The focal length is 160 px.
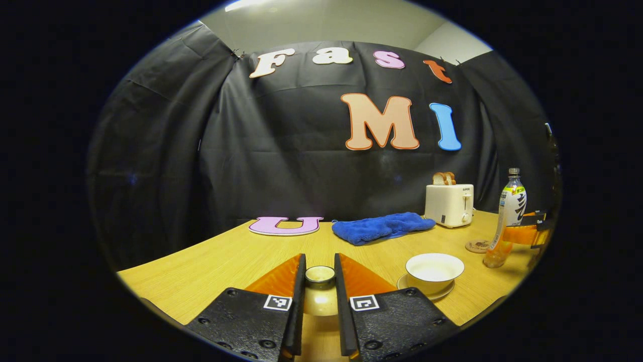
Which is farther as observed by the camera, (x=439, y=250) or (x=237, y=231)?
(x=237, y=231)

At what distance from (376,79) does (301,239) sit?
0.94 metres

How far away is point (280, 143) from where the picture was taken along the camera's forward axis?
29.91 inches

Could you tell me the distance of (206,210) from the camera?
0.66 m

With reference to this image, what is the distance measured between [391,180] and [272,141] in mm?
624

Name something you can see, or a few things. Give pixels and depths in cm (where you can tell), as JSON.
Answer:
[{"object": "open teacup", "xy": [434, 271]}, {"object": "teacup lid", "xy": [320, 281], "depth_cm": 10.2}, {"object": "blue cloth", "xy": [382, 227], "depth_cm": 43.4}, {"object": "round coaster", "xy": [477, 246]}]

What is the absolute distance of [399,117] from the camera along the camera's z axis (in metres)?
0.67

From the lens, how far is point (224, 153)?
711 mm

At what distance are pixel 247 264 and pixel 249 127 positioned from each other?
76.3cm

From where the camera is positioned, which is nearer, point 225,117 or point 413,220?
point 413,220

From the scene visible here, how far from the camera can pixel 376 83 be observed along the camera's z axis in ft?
2.22

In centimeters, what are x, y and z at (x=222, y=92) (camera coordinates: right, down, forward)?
(-62.6, -64.1, 71.1)

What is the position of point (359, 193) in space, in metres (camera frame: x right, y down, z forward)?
(0.176, 0.059, 0.741)

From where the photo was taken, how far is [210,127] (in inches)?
26.68

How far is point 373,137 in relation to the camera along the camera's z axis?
692mm

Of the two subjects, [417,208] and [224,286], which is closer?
[224,286]

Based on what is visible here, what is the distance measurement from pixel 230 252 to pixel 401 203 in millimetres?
731

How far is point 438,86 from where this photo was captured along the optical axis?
63.9 centimetres
